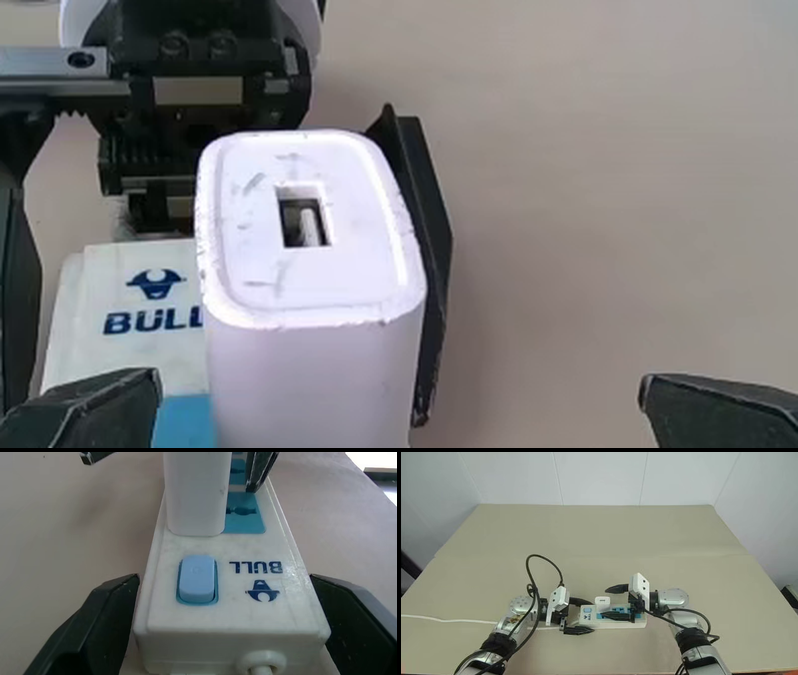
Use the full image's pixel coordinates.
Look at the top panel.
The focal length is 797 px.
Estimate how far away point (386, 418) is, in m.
0.10
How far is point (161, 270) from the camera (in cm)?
16.0
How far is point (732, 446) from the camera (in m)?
0.08
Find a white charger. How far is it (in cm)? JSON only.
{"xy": [308, 378], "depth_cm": 9.0}
